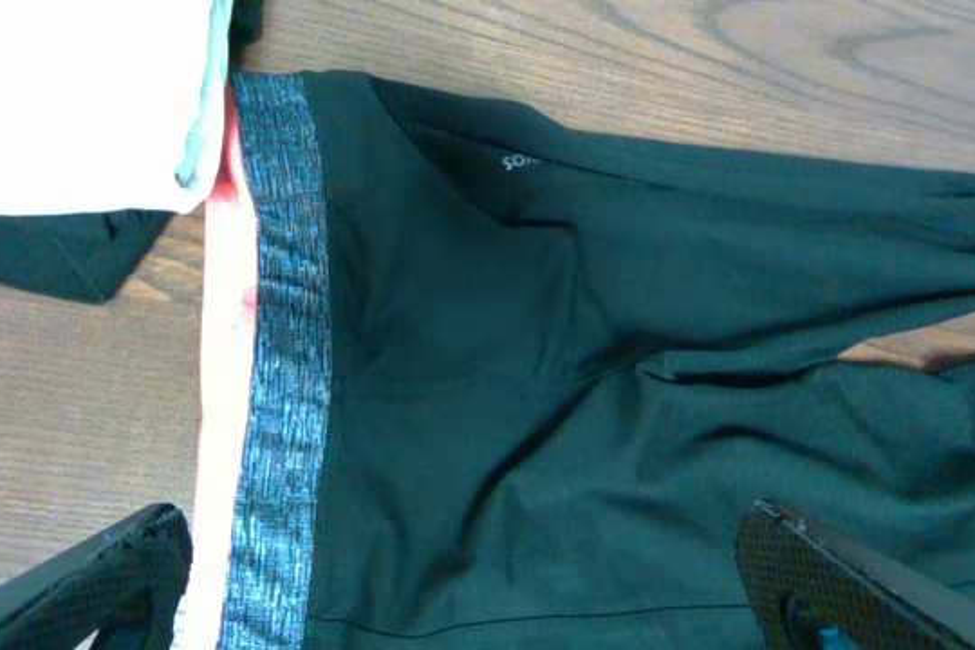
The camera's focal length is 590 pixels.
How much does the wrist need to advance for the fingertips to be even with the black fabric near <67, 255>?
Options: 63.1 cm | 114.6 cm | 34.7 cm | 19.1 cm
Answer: 19.1 cm
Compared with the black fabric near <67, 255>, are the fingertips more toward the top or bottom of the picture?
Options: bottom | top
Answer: bottom
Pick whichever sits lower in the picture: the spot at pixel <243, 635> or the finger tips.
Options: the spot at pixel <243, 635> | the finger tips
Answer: the spot at pixel <243, 635>
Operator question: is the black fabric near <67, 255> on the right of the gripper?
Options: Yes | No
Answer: No
